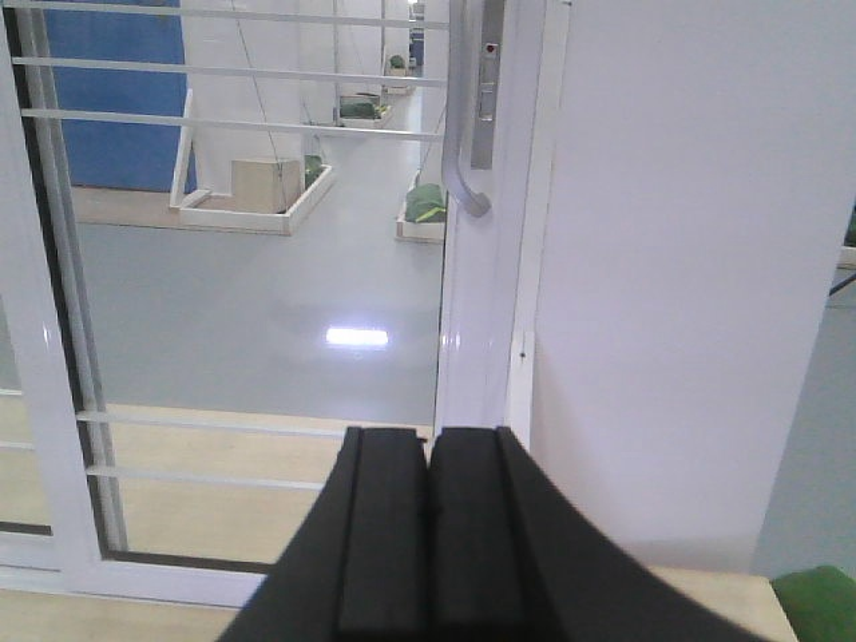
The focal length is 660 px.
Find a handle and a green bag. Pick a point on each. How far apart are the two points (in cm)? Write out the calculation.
Handle: at (476, 203), depth ~ 89.7 cm
Green bag: at (425, 203), depth ~ 95.7 cm
Offset across the image ~ 7.0 cm
Depth offset = 95.7 - 89.7 = 6.0 cm
Distance = sqrt(offset across the image**2 + depth offset**2) = sqrt(7.0**2 + 6.0**2) = 9.2 cm
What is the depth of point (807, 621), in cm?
120.4
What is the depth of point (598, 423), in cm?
103.5
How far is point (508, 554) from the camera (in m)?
0.08
